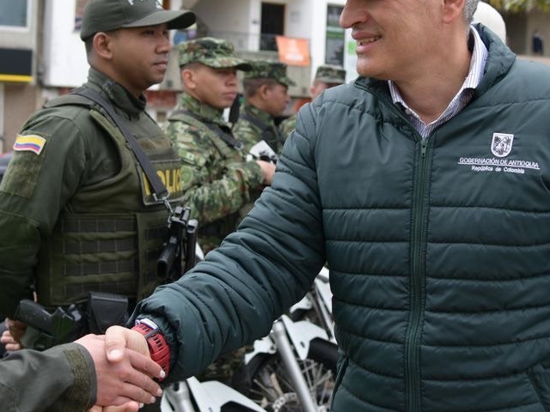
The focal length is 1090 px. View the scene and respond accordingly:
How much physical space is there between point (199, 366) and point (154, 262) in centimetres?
128

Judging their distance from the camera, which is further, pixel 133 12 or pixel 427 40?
pixel 133 12

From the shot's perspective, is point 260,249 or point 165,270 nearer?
point 260,249

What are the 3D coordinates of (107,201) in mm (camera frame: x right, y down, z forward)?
(-559, -17, 3642)

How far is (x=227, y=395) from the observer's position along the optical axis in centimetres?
417

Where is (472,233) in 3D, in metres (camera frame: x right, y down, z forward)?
(0.41, 0.06, 2.27)

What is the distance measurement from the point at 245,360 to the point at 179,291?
2824 mm

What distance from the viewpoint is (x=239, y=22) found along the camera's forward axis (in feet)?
98.3

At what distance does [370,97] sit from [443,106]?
18 cm

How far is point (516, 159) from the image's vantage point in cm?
228

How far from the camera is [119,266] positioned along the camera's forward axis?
3.67m

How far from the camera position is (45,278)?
371cm

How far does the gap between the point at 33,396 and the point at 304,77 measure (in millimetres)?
28250

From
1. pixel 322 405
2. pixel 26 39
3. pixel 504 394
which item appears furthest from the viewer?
pixel 26 39

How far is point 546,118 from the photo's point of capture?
2305 mm

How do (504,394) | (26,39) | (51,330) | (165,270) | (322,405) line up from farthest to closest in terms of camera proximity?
1. (26,39)
2. (322,405)
3. (165,270)
4. (51,330)
5. (504,394)

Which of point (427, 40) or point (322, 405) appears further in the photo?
point (322, 405)

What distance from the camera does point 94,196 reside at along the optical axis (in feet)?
11.9

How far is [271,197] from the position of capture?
261cm

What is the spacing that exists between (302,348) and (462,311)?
3.27m

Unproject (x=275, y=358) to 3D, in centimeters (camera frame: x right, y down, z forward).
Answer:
(0, 78, 565)

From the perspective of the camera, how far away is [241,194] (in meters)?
4.87

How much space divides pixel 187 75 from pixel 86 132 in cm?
186
